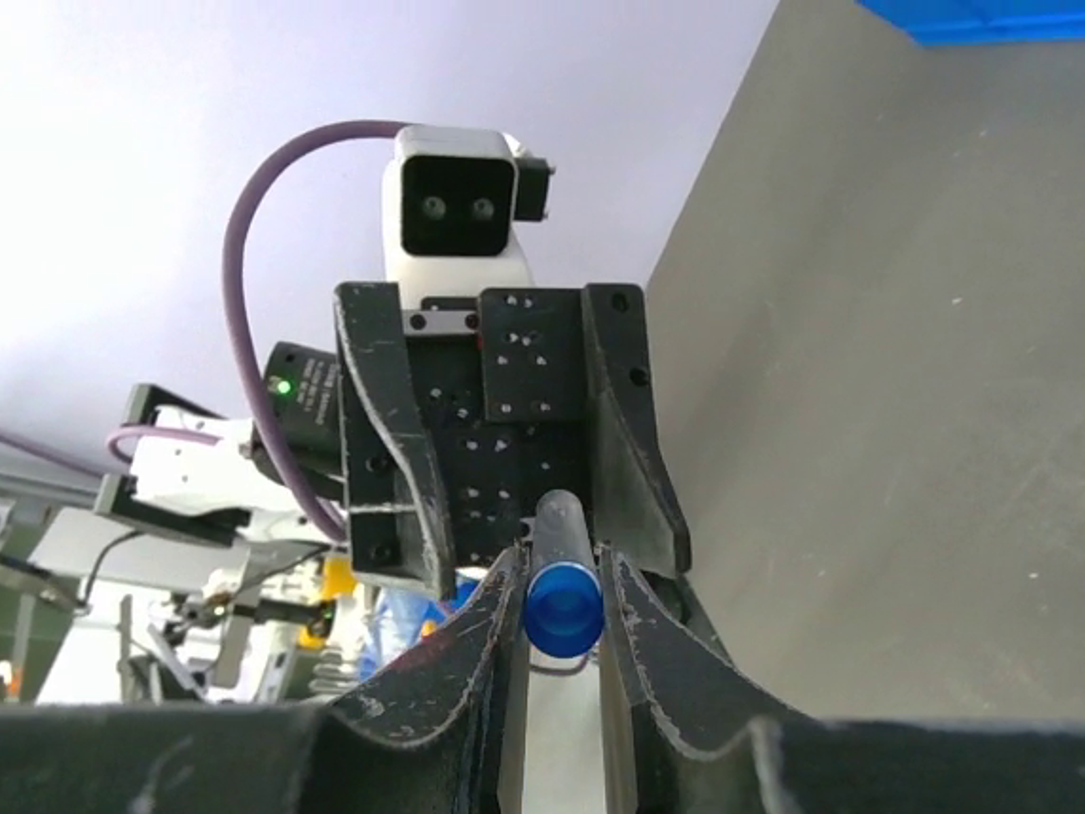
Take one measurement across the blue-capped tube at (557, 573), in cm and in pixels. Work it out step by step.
Real size ~ 1.1 cm
Edges: (532, 573), (596, 573)
Size in the image = 596 - 532 = 64 px
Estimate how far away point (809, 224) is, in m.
0.58
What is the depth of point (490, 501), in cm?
26.7
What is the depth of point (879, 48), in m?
0.55
